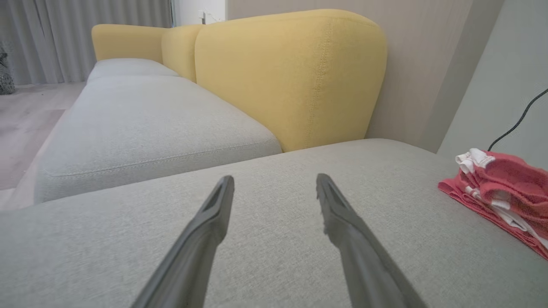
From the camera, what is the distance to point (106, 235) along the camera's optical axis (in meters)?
0.20

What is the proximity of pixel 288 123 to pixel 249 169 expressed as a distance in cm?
32.5

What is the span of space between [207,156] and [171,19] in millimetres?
3360

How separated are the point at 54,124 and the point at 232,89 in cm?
138.0

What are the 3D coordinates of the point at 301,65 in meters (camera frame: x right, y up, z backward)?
(0.073, 0.260, -0.553)

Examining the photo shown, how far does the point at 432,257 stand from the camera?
0.705 feet

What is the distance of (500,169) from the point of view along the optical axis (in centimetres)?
27.4

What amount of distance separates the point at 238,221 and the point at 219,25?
112.7 cm

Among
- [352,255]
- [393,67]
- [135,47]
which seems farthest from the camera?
[135,47]

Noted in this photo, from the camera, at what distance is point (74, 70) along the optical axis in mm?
2547

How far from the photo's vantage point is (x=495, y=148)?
0.65 m

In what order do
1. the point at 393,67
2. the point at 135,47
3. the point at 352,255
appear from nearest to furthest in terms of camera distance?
the point at 352,255, the point at 393,67, the point at 135,47

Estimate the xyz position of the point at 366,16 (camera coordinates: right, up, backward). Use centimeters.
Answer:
(31.1, 49.5, -68.6)

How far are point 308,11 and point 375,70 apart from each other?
0.25 m

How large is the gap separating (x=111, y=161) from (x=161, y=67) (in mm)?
1654

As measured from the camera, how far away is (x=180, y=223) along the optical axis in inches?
8.90

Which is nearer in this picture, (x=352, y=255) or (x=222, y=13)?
(x=352, y=255)

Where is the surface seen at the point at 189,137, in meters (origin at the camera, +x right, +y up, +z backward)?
(-0.202, 0.061, -0.503)

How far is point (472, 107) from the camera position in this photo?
2.269ft

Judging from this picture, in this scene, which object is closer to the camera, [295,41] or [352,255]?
[352,255]

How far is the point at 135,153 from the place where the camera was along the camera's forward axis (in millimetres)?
429

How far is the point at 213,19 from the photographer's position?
5.624 ft

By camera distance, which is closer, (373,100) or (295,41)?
(295,41)
